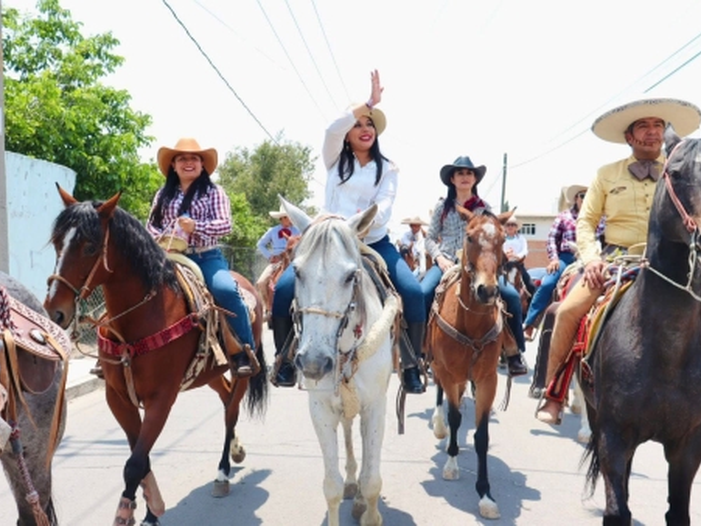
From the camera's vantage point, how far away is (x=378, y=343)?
3890 millimetres

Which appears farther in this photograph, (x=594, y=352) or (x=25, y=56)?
(x=25, y=56)

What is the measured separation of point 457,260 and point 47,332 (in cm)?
460

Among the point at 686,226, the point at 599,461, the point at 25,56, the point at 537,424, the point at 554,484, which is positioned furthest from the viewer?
the point at 25,56

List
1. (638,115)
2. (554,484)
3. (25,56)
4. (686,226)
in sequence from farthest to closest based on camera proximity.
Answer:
(25,56)
(554,484)
(638,115)
(686,226)

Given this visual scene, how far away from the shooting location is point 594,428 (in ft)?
12.6

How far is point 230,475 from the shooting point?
550 centimetres

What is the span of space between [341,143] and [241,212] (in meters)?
18.0

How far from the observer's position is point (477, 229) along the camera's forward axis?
4.92 m

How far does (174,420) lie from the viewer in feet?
24.2

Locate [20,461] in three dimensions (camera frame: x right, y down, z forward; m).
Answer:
(-1.42, 0.85, 2.68)

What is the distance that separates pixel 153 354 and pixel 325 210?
5.29ft

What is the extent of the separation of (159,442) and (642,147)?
532 cm

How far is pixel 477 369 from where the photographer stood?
17.4 feet

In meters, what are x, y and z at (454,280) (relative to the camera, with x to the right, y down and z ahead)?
(0.98, 0.17, 5.76)

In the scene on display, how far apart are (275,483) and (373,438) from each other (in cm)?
170

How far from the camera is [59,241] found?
3.88 m

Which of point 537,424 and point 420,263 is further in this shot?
point 420,263

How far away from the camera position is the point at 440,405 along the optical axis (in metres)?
6.67

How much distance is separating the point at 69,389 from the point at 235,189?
2457 centimetres

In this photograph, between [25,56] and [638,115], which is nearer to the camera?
[638,115]

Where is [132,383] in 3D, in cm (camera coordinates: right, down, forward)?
(-150, 83, 428)

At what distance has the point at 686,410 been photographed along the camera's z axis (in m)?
3.25
